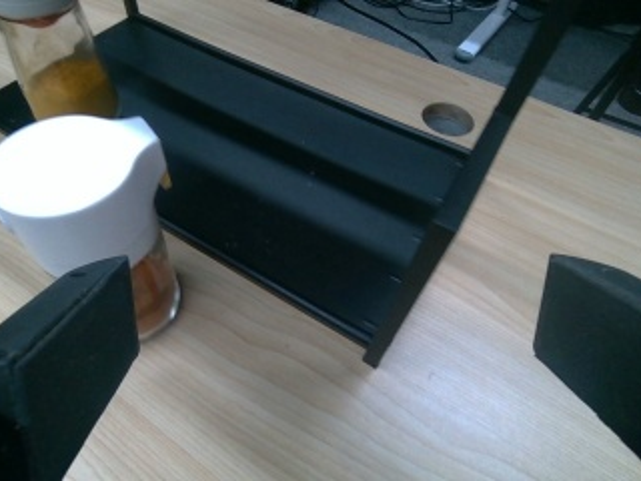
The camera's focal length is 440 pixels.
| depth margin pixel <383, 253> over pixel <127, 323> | 22.5 centimetres. |
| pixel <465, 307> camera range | 30.2 centimetres. |
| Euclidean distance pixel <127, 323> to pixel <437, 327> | 24.3 centimetres. |
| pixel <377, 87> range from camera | 44.5 centimetres. |
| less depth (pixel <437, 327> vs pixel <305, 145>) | Pixel <437, 327>. |
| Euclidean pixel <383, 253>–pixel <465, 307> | 6.6 centimetres. |
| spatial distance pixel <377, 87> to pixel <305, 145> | 13.1 centimetres. |
